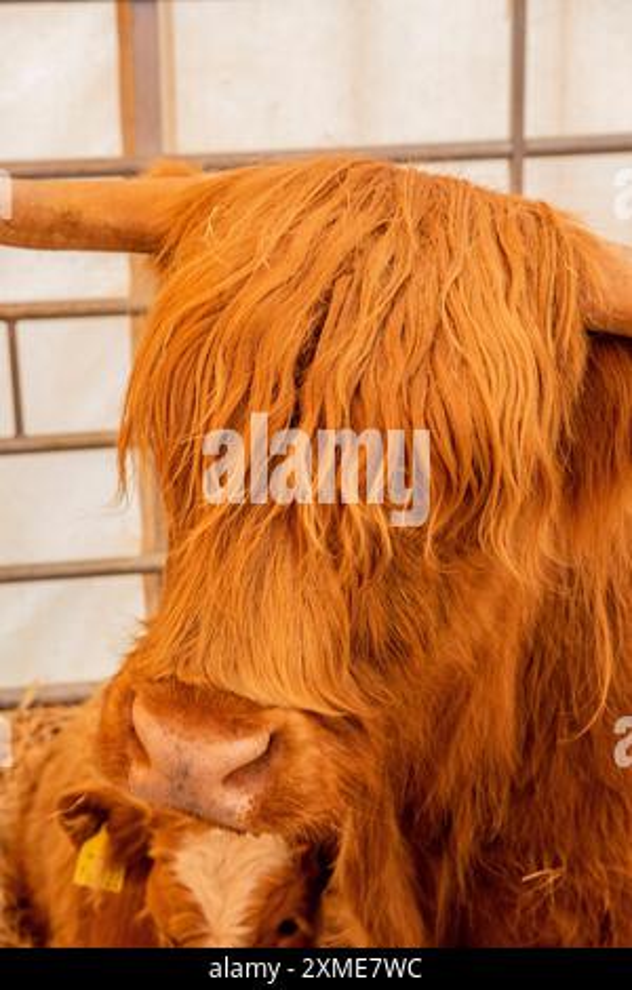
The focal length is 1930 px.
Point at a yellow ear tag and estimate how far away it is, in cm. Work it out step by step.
Position in the image: (97, 864)
Edges: (93, 837), (104, 889)
Size in pixels = √((104 − 93)² + (889 − 837)²) = 53 px
Actual size ≈ 6.0 cm
Distance from the camera = focal length × actual size ÷ size in pixels = 1930 × 6.0 ÷ 53 = 218.5 cm
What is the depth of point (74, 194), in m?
1.893
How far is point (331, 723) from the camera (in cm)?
170.3
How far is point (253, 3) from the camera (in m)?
2.766
